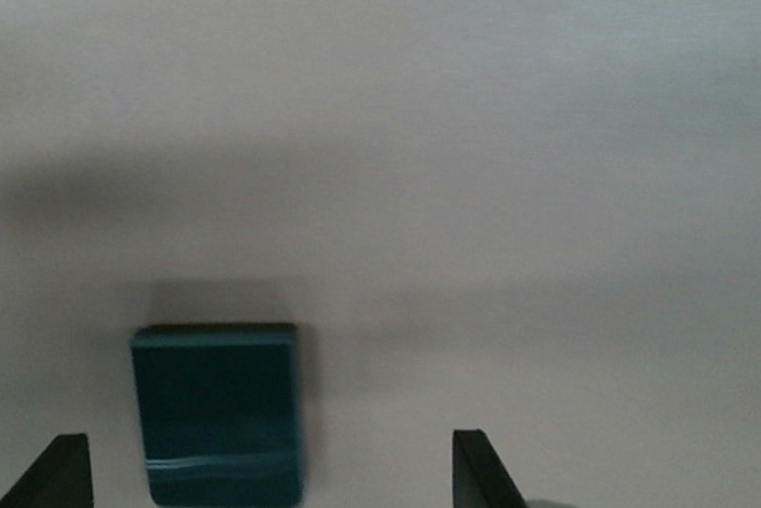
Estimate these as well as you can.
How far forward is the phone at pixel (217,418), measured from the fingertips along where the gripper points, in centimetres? 9.4 cm
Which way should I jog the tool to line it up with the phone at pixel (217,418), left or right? left
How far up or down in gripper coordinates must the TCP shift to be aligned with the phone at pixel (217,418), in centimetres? down by 3.6 cm
